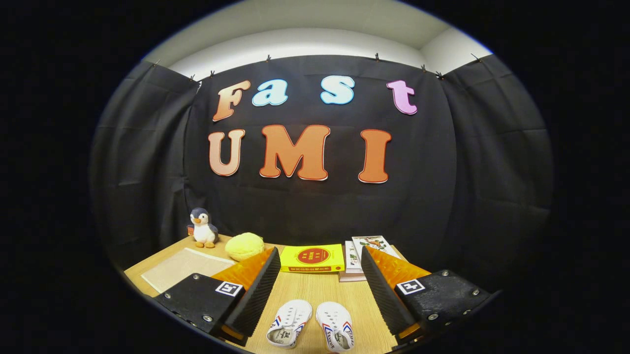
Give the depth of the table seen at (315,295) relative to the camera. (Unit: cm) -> 39.3 centimetres.
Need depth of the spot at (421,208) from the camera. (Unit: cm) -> 78.4 centimetres.
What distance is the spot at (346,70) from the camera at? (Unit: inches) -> 29.9 inches.
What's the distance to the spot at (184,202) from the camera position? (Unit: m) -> 0.873 metres.
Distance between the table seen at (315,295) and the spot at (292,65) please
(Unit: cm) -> 137.1 centimetres.
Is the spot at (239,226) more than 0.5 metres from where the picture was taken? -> Yes.
